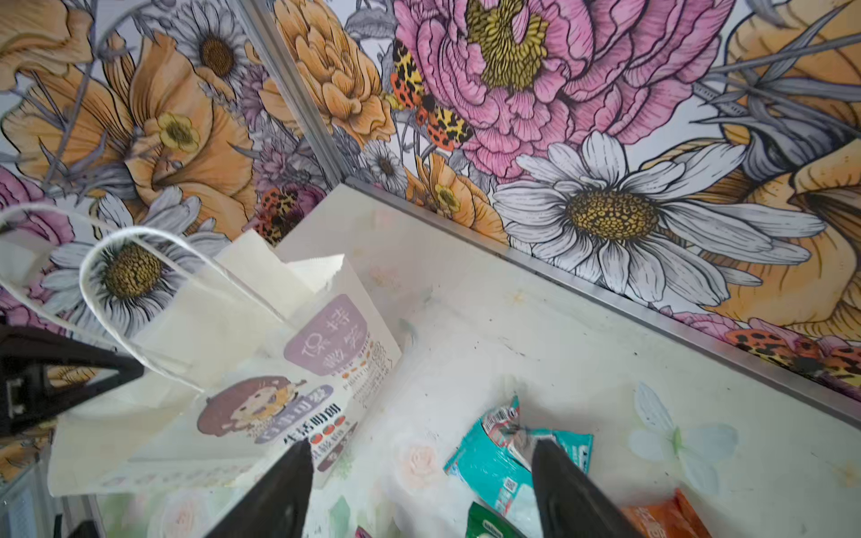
How far off is the orange packet from the hand's fingertips?
=> ~13.9 inches
Align with the bag at x=282, y=363: left or right?
=> left
